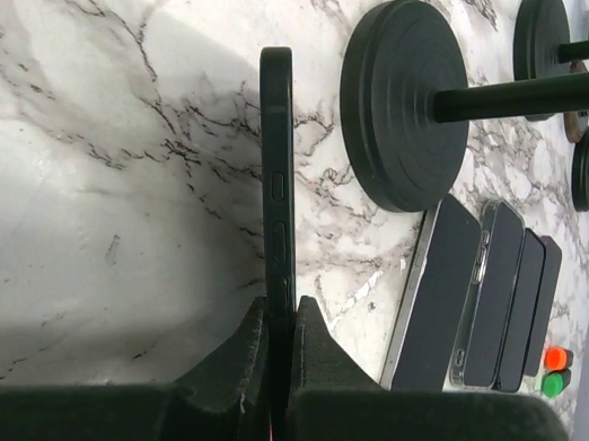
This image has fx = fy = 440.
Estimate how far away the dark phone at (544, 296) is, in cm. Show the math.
Actual span ≈ 14.8 cm
Edge pixels: (535, 375), (552, 239)
Span in the image = √((552 - 535)² + (375 - 239)²) = 137 px
Depth = focal length · actual span / span in the image = 440 · 14.8 / 137 = 47.5 cm
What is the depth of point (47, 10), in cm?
11.7
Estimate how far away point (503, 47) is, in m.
0.350
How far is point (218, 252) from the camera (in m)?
0.166
